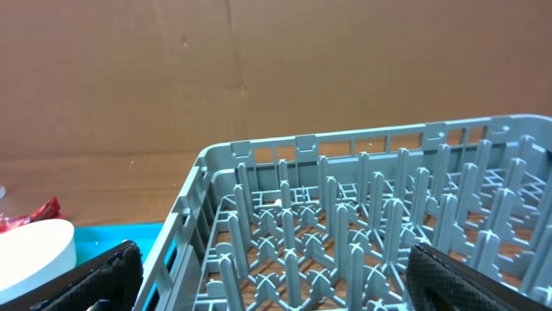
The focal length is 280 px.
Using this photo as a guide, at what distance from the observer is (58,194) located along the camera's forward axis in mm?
539

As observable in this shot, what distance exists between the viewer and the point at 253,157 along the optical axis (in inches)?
16.55

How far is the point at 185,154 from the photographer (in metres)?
0.655

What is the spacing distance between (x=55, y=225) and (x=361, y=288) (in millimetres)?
379

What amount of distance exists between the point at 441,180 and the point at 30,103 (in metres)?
0.874

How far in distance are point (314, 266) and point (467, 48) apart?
48.7 centimetres

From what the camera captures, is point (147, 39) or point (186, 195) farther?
point (147, 39)

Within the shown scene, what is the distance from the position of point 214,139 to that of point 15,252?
0.394 metres

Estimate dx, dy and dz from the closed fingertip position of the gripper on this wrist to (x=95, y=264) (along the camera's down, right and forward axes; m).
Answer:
(-0.005, -0.047, -0.021)

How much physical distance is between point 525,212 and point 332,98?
13.96 inches

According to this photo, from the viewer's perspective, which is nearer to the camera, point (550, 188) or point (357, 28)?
point (550, 188)

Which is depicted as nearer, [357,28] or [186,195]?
[186,195]

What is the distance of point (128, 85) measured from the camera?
616mm

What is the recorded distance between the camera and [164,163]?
618mm

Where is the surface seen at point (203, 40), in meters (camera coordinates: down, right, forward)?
(-0.227, -0.140, 0.556)

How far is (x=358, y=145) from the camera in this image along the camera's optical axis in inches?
23.81

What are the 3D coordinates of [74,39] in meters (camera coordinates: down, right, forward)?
(-0.243, -0.421, 0.586)

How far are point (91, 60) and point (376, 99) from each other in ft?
2.005

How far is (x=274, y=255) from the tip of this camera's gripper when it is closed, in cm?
23.9

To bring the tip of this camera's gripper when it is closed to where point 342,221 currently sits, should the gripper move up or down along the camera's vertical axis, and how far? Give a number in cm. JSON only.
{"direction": "down", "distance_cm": 2.9}

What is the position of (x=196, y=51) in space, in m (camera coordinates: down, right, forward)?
(-0.209, -0.157, 0.568)

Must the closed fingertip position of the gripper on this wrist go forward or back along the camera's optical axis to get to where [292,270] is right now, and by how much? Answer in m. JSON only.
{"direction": "forward", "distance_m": 0.130}

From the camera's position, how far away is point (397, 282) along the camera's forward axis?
0.275 meters

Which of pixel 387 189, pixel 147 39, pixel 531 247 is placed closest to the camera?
pixel 531 247

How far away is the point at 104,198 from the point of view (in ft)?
1.664

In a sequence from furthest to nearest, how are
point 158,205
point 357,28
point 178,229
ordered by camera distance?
point 357,28
point 158,205
point 178,229

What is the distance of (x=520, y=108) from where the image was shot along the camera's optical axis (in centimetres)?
54.6
